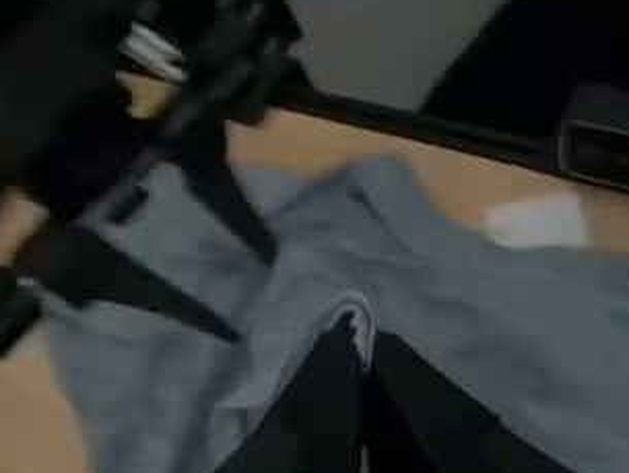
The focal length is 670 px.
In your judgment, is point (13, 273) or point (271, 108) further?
point (271, 108)

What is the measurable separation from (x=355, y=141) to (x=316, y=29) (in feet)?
4.50

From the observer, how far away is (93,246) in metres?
0.27

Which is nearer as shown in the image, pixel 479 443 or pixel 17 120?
pixel 479 443

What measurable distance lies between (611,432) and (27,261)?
0.873ft

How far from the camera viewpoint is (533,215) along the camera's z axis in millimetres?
370

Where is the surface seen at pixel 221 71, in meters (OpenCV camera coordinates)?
(-0.041, -0.072, 0.296)

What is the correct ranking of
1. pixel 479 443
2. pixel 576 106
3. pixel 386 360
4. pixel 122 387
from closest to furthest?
pixel 479 443 < pixel 386 360 < pixel 576 106 < pixel 122 387

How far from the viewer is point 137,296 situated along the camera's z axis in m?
0.28

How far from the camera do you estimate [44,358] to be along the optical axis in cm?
44.4

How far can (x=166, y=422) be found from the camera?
0.39m

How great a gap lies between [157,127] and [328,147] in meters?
0.17

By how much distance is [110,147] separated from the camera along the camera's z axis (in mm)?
281

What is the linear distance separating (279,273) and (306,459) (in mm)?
342

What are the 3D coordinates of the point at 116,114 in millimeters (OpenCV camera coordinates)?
(-80, -49, 271)

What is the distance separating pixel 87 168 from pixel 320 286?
0.16 meters

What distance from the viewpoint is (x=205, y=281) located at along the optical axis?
42.4 centimetres

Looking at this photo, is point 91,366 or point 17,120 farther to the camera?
point 91,366

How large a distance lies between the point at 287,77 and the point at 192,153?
214 mm

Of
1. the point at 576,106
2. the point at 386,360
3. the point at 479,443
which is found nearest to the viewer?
the point at 479,443

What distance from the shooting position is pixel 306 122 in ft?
1.51

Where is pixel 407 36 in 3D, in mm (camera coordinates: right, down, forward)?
(223, -480, 1612)

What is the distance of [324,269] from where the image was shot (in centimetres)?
39.4
